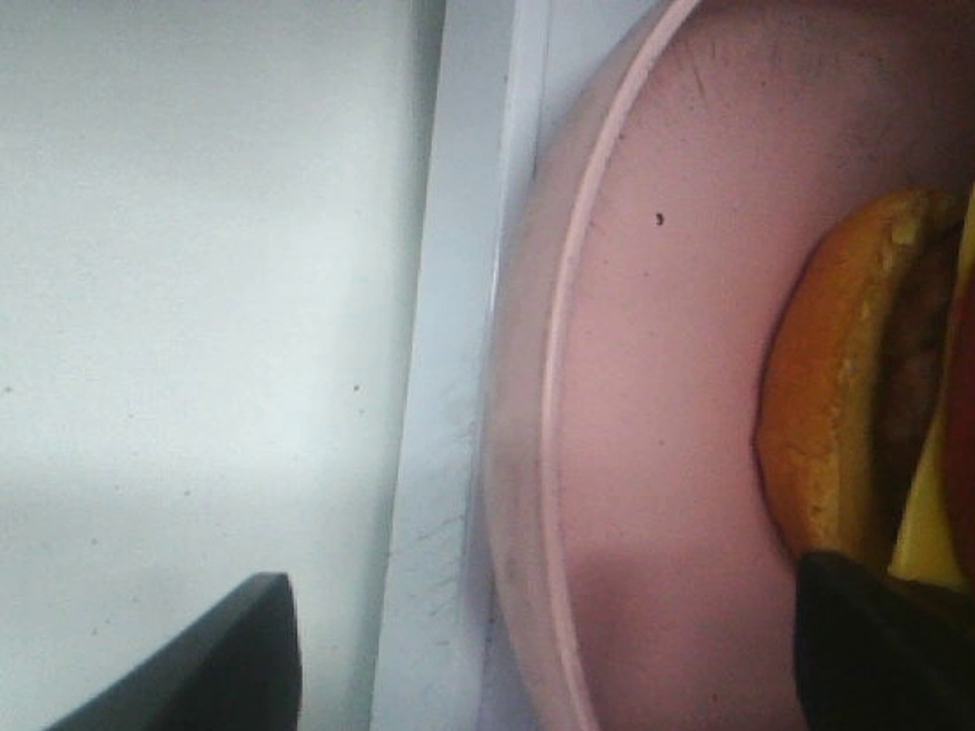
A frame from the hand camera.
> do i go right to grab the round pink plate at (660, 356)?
yes
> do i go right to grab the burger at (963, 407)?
yes
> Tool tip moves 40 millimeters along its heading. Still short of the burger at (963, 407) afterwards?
yes
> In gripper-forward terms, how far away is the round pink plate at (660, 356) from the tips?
0.084 meters or so.
